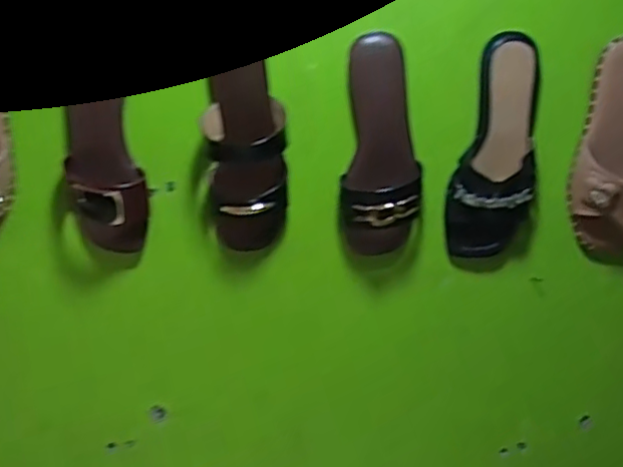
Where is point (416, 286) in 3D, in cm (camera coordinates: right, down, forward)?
(12.8, 6.4, 81.0)

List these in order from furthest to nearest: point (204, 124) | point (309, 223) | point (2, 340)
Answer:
point (2, 340)
point (309, 223)
point (204, 124)

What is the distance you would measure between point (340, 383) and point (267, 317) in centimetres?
13.5

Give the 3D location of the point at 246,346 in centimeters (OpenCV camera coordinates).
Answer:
(-8.2, 14.3, 86.0)

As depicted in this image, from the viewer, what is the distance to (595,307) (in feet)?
2.804

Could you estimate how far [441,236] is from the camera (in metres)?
0.783

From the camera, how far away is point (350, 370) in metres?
0.867

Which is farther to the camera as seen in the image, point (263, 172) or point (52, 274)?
point (52, 274)

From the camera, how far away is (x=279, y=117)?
2.311 ft

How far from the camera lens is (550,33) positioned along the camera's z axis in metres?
0.700

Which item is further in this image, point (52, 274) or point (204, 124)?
point (52, 274)

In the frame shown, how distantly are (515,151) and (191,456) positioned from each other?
1.880 feet

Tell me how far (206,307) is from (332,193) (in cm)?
22.0

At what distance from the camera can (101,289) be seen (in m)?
0.818

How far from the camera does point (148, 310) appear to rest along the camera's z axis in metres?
0.830

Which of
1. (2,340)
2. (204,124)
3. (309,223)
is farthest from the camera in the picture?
(2,340)

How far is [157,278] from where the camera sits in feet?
2.652

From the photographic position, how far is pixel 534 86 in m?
0.714

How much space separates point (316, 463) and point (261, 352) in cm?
19.2

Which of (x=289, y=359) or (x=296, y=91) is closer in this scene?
(x=296, y=91)

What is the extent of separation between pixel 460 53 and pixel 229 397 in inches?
20.39

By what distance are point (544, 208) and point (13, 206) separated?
0.602 meters

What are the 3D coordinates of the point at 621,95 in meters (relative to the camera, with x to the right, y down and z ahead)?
(0.328, -0.146, 0.697)
